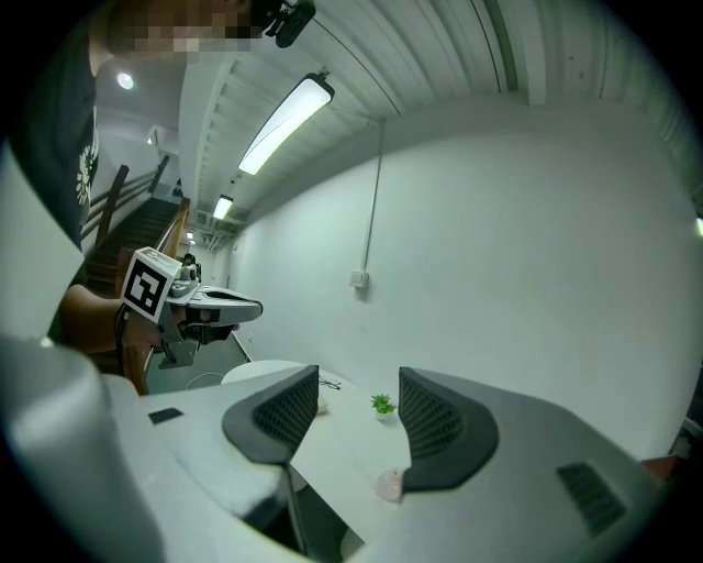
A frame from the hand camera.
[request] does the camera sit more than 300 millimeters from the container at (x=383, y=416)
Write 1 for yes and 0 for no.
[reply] 1
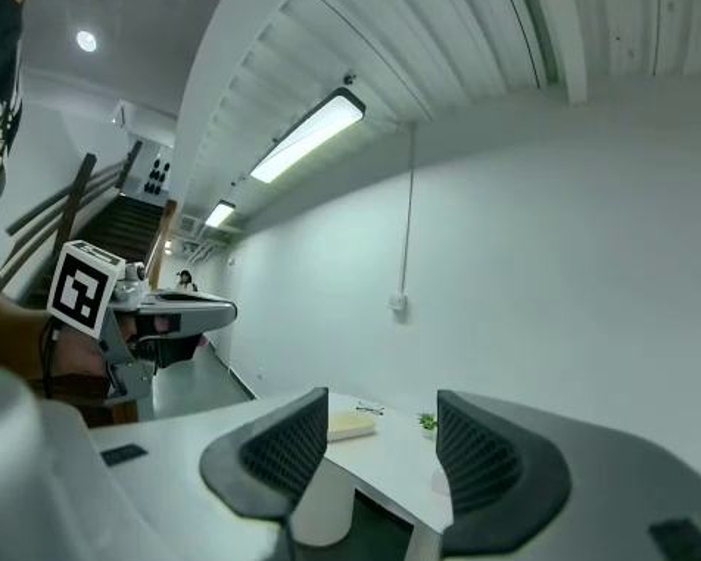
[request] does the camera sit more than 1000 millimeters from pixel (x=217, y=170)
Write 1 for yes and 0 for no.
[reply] 1
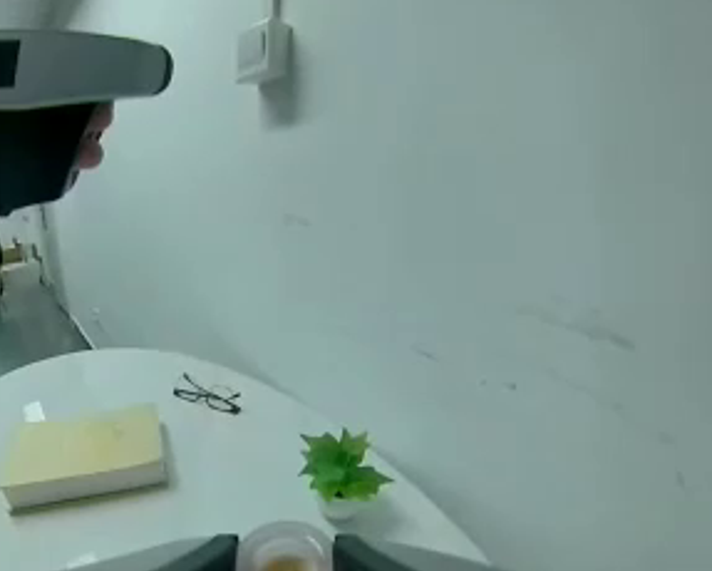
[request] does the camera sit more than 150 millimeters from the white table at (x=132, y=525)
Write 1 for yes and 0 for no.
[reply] 1
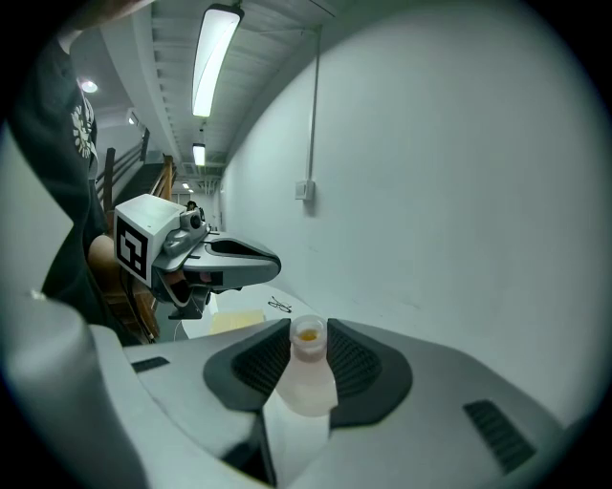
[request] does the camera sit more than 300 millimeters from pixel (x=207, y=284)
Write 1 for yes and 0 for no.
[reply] 0
